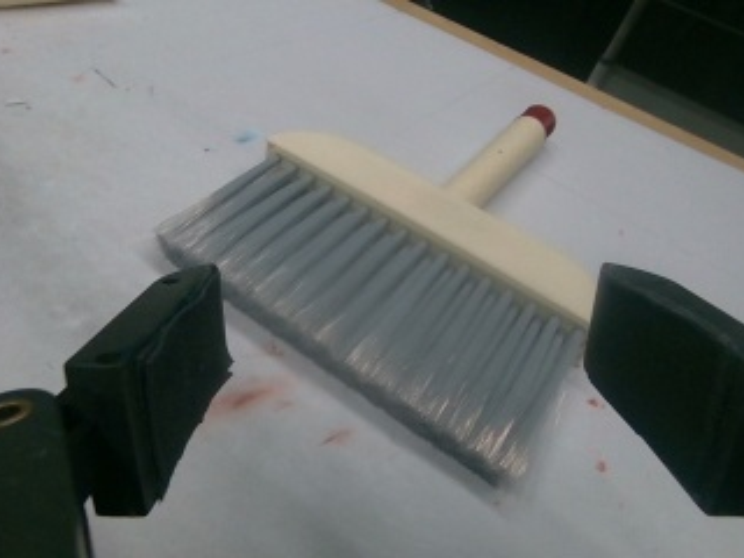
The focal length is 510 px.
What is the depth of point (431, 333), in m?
0.177
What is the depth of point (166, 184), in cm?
22.0
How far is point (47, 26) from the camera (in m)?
0.294
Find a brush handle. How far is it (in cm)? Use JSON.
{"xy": [512, 147], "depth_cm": 26.9}
